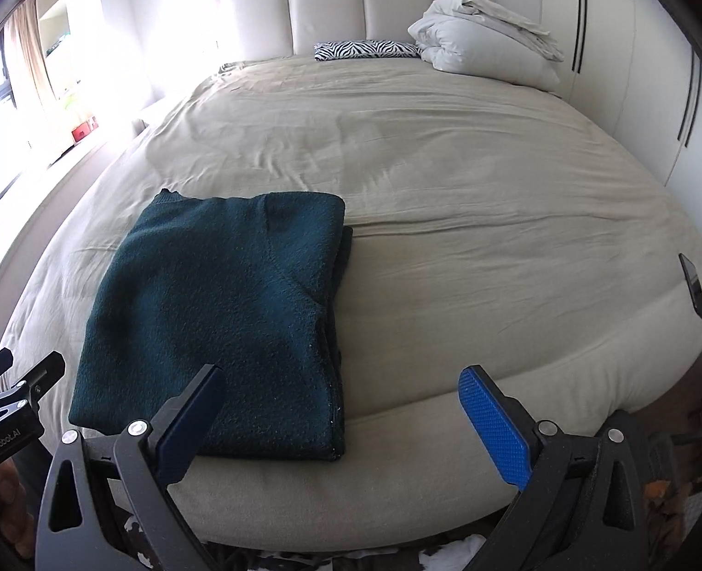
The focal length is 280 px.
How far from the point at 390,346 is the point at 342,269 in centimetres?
8.5

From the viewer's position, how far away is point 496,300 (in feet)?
0.780

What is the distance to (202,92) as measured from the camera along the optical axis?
871 millimetres

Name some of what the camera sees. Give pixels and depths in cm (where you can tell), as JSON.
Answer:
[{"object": "sweater", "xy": [221, 311], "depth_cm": 19.3}, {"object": "dark phone", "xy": [694, 286]}, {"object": "zebra pillow", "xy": [366, 49], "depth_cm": 110.1}, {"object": "bundled white duvet", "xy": [483, 44]}]

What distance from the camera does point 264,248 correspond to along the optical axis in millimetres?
235

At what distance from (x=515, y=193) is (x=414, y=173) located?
15.1 cm

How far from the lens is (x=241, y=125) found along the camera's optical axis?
51.8cm

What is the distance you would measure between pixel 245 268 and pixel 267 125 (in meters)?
0.427

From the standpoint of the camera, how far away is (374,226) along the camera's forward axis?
298 millimetres

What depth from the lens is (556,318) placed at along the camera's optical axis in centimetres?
22.2

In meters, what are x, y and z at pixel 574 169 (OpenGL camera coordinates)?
(0.444, 0.227, -0.401)

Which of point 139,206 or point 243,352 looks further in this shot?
point 139,206

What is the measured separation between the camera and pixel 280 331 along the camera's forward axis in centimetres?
18.5

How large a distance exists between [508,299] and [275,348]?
20.7cm

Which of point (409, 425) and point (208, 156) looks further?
point (208, 156)

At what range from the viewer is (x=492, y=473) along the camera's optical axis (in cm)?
14.8

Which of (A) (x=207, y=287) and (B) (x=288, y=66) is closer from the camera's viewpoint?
(A) (x=207, y=287)

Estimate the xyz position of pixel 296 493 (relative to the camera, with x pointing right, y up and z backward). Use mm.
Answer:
(-34, -136, -148)
